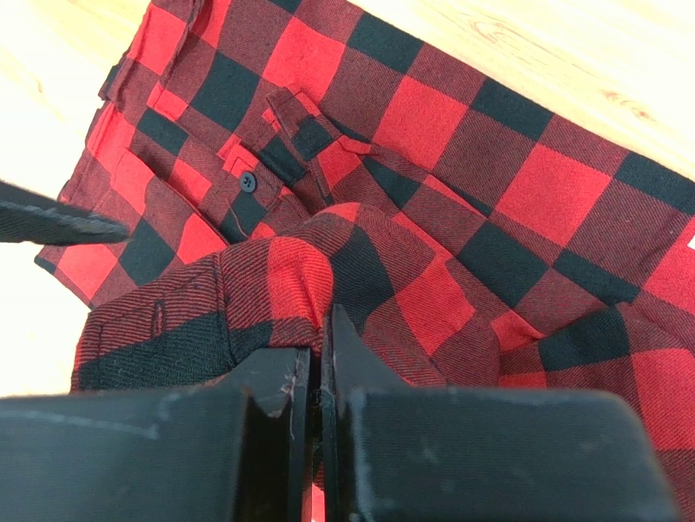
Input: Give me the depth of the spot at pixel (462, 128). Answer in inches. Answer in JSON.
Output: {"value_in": 9.9}
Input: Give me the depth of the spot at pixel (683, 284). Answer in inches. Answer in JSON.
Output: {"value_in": 8.6}
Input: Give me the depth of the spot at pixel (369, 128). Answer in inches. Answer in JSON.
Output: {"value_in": 10.6}
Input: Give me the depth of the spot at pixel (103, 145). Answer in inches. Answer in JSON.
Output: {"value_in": 13.1}
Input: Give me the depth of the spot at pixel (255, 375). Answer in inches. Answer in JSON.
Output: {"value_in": 3.4}
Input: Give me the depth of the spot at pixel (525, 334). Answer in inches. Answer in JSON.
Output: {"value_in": 9.3}
